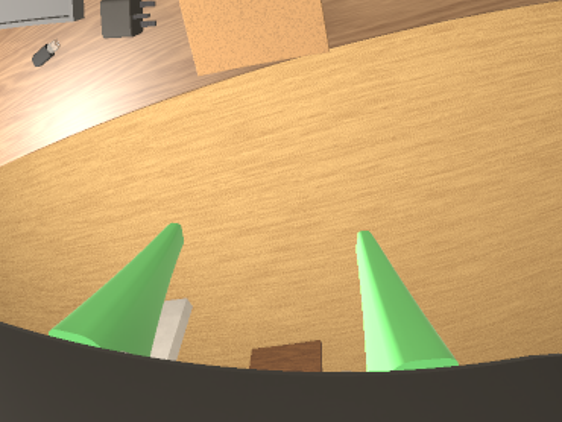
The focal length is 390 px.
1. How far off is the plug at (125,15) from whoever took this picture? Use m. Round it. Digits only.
0.3
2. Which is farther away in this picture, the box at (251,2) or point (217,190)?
point (217,190)
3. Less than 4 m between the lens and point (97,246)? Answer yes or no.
yes
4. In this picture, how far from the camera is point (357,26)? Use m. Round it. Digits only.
0.4
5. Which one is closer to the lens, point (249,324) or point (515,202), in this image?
point (515,202)
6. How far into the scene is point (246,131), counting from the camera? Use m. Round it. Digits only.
1.4
